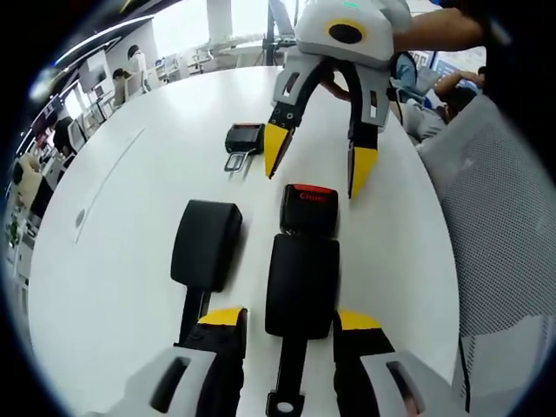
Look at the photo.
[request] Which one's nearer, the surface at (274, 275) or the surface at (393, 148)? Reply in plain English.
[reply] Looking at the surface at (274, 275) and the surface at (393, 148), the camera sits closer to the surface at (274, 275).
[request] Which is closer: the surface at (301, 205), the surface at (332, 179)? Reply in plain English.
[reply] Of the surface at (301, 205) and the surface at (332, 179), the shallower in depth is the surface at (301, 205).
[request] What is the true 3D distance from the surface at (274, 275) to the surface at (202, 75)? Reply in plain English.
[reply] The distance of the surface at (274, 275) from the surface at (202, 75) is about 79.1 cm.
[request] What's the camera depth reading for the surface at (175, 268)? Reply in plain English.
[reply] From where the picture was taken, the surface at (175, 268) is about 13.0 cm away.
[request] From where this photo was taken, how far away is the surface at (202, 75)? Reply in plain English.
[reply] From where the picture was taken, the surface at (202, 75) is about 49.2 cm away.
[request] The surface at (298, 173) is how far from the camera? Reply in plain English.
[reply] The camera sees the surface at (298, 173) at a depth of 20.8 cm.
